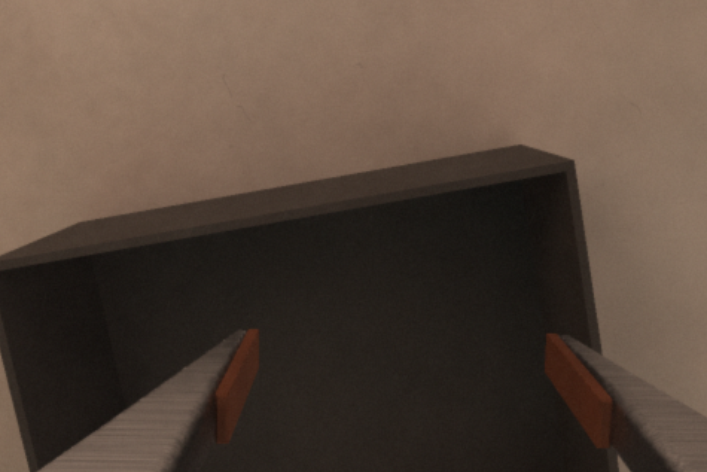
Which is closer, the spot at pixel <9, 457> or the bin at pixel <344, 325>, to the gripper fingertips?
Closest is the bin.
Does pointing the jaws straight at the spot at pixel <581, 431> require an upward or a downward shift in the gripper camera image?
Down, in the image.
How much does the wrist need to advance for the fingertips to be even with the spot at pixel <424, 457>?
4 in forward.
